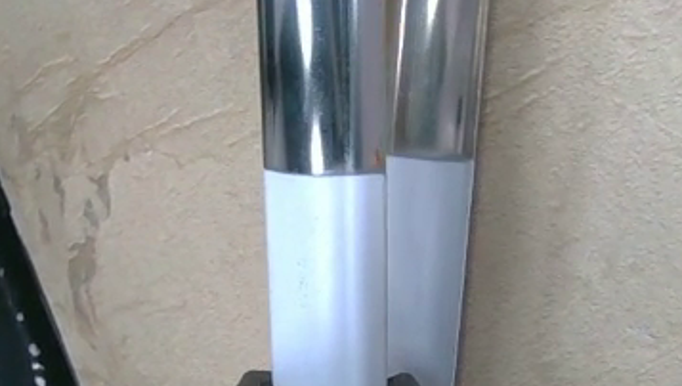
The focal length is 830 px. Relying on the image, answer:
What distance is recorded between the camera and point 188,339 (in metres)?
0.193

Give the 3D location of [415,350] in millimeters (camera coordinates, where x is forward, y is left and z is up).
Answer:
(144, -13, -28)

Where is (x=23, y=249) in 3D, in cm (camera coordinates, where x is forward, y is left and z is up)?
(24.0, 9.2, -1.7)

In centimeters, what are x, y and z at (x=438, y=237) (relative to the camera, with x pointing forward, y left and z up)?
(14.4, -1.7, -0.8)

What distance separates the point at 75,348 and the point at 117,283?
0.026 m

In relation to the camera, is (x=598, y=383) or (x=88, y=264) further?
(x=88, y=264)

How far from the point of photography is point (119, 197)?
209 mm

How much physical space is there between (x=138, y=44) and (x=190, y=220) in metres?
0.045

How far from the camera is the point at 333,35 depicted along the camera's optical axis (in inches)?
4.65

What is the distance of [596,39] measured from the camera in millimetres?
138

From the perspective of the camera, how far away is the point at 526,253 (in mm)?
144

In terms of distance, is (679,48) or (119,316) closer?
(679,48)

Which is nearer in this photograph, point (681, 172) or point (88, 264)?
point (681, 172)

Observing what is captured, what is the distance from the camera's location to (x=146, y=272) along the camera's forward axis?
0.664 feet

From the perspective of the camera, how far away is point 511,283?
0.145 meters

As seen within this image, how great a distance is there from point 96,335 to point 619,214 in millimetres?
139

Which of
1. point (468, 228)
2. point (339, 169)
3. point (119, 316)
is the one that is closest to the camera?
point (339, 169)

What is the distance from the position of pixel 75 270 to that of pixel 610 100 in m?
0.145

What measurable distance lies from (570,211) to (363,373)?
0.045 m

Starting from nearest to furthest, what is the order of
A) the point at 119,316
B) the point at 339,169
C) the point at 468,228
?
the point at 339,169 < the point at 468,228 < the point at 119,316

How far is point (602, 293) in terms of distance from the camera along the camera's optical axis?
135 millimetres

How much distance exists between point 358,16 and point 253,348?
88 mm

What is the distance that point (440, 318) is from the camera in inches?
5.68
